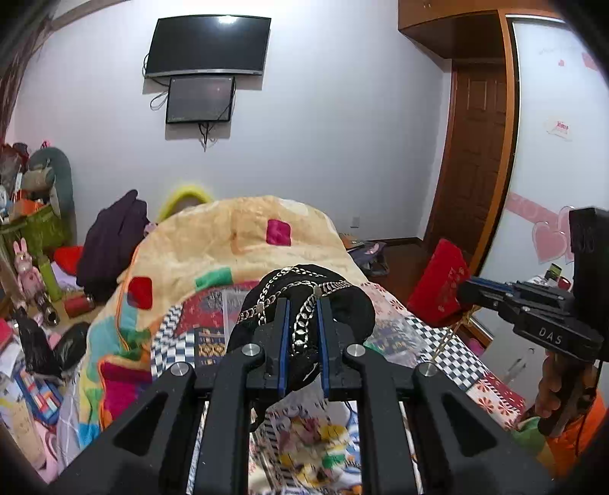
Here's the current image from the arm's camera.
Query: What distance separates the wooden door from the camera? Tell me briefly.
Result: Maybe 151 centimeters.
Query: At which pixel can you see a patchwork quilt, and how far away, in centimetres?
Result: [449, 353], 35 centimeters
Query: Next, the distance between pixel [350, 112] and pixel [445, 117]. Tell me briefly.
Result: I'd say 111 centimeters.
